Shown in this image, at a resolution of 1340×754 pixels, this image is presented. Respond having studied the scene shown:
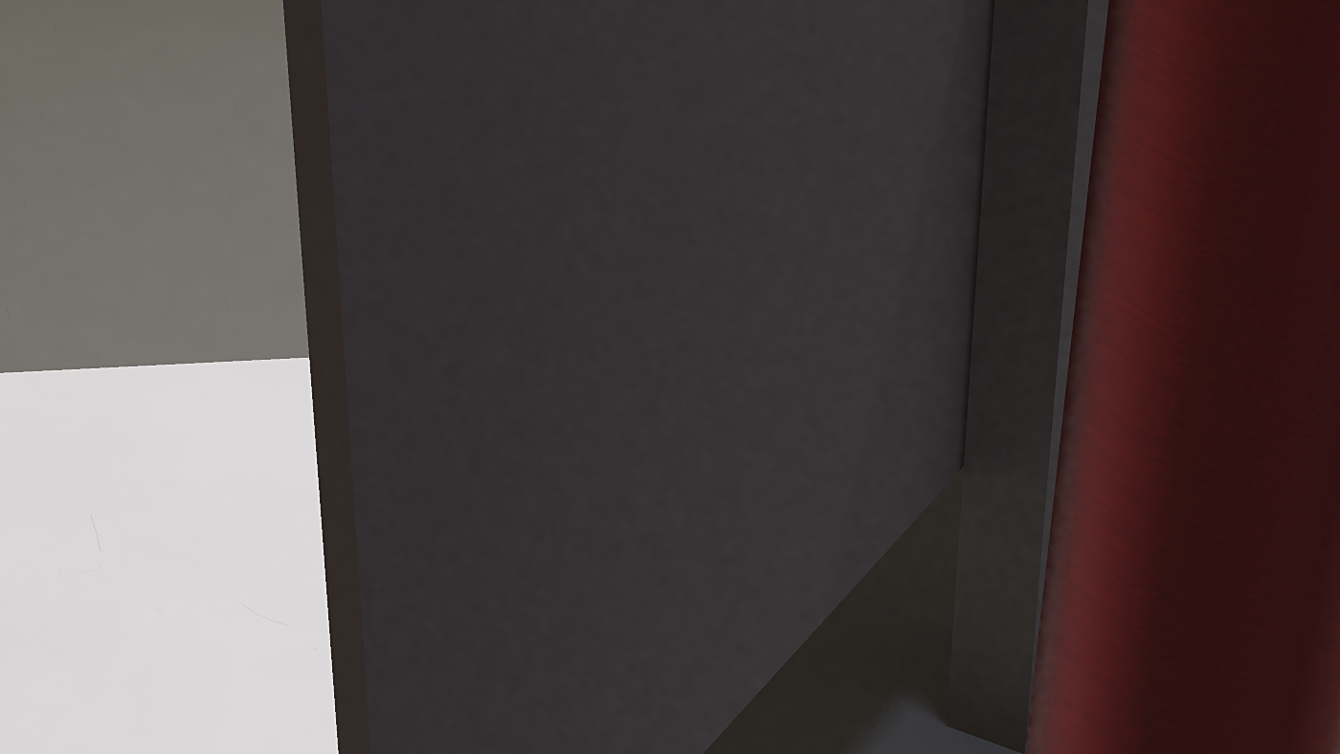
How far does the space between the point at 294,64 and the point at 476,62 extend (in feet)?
0.158

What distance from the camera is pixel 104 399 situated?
1.044 m

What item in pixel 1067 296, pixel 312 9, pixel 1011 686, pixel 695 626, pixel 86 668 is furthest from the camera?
pixel 86 668

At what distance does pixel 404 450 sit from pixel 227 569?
0.410 m

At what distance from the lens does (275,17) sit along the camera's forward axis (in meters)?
3.018

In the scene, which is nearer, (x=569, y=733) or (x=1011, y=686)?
(x=569, y=733)

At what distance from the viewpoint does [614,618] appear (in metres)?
0.664

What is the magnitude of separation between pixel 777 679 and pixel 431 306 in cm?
36.3

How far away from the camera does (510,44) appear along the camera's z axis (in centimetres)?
55.6

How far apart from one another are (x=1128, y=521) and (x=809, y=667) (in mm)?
542

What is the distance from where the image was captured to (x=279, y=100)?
9.401 ft

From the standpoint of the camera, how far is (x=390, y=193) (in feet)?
1.752

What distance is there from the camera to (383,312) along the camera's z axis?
54.3cm

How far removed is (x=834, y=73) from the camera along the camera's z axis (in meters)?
0.685

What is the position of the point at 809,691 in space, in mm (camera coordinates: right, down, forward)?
(41, 93, 893)

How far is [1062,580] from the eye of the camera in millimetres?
382

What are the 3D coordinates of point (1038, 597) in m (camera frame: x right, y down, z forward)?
(0.103, 0.062, 0.838)

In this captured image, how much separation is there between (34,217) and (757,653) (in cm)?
203.1

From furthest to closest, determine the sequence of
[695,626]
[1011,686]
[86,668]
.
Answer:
[86,668], [1011,686], [695,626]

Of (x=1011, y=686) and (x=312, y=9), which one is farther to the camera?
(x=1011, y=686)

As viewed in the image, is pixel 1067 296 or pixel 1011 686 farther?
pixel 1011 686

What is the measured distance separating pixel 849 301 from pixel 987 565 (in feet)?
0.459

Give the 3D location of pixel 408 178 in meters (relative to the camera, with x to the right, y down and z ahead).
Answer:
(-0.047, -0.036, 0.538)
